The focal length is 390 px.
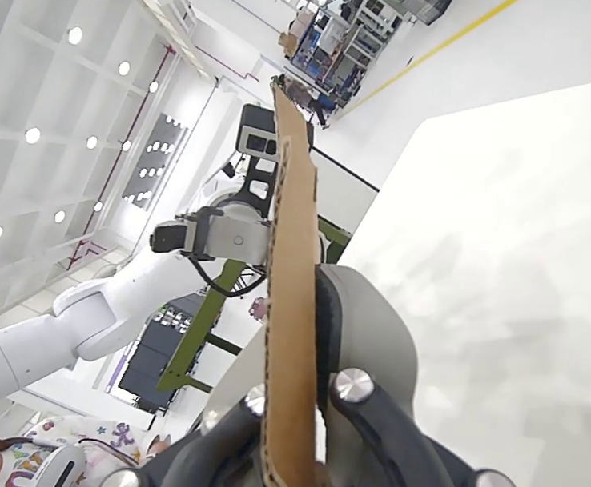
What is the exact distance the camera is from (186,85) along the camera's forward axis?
18.491 ft

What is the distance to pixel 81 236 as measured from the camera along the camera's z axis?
5.962 meters

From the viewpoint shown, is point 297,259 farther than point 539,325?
No

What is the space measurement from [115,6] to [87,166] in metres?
2.085

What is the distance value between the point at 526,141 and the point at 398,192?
0.256 metres

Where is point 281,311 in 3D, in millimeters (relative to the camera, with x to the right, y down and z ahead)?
(-3, 15, 88)

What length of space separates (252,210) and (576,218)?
0.916 ft

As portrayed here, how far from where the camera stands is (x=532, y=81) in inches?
53.04

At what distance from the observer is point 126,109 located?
5.753 meters

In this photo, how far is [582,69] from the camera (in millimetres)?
1140

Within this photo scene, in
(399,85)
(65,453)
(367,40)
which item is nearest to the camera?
(65,453)

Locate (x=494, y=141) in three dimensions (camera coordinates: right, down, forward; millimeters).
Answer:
(214, -114, 402)

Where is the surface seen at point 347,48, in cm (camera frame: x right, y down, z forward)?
(44.8, -169.8, 340.3)

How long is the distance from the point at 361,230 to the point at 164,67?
582.4 cm

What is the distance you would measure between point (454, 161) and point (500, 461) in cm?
35.9

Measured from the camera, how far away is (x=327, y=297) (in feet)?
0.337

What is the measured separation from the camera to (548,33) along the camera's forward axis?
1424 mm

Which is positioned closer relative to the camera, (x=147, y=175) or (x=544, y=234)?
(x=544, y=234)

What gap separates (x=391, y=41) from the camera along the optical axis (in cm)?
344.1

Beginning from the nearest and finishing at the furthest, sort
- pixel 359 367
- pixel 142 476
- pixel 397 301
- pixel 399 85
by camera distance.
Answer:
pixel 142 476 < pixel 359 367 < pixel 397 301 < pixel 399 85

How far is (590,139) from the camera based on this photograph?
0.271 meters

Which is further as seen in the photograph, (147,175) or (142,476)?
(147,175)

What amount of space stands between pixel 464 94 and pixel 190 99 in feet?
15.430
